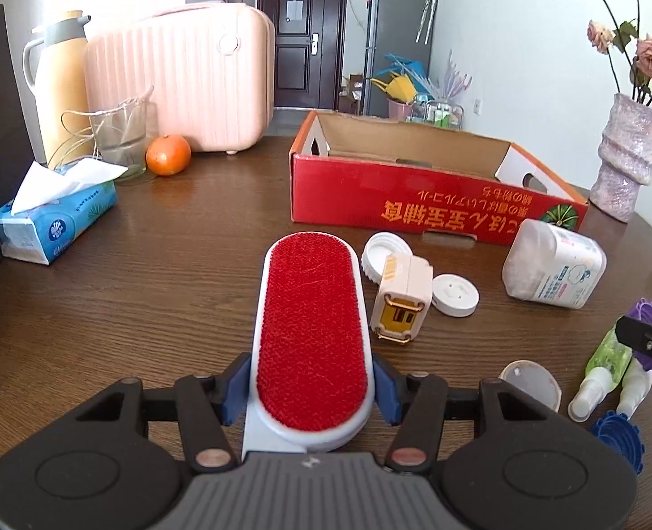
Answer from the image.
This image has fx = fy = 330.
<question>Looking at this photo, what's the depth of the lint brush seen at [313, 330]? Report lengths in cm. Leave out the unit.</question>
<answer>14.5</answer>
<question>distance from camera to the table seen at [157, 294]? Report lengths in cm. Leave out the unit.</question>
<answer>23.2</answer>
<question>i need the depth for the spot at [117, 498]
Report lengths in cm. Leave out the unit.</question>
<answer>3.8</answer>
